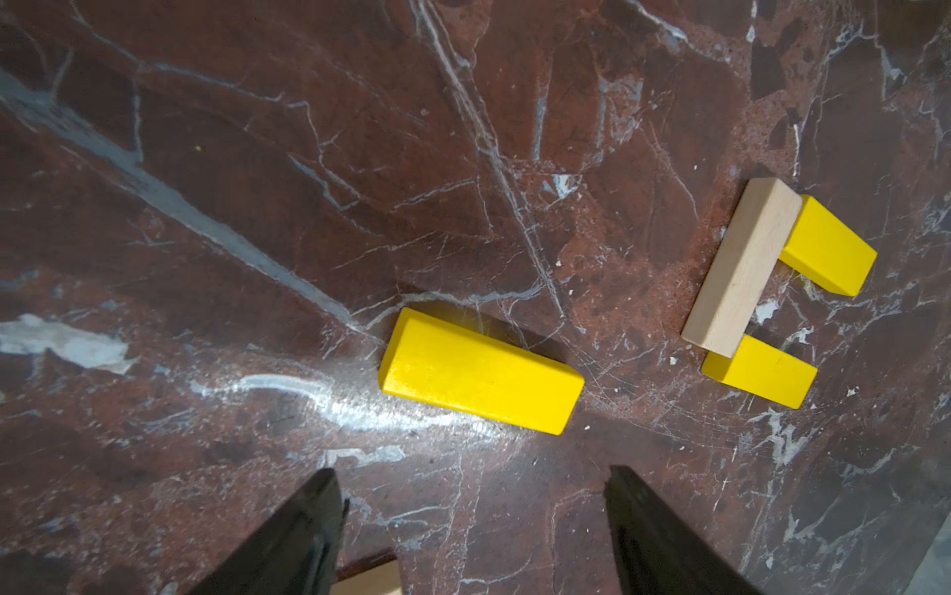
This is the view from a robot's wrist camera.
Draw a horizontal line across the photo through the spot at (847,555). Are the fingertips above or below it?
above
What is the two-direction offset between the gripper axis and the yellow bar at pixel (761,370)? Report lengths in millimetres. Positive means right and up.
+176, -42
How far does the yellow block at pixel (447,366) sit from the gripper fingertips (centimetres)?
4.5
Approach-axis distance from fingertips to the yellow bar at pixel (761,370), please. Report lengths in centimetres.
10.0
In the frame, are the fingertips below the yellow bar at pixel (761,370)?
yes
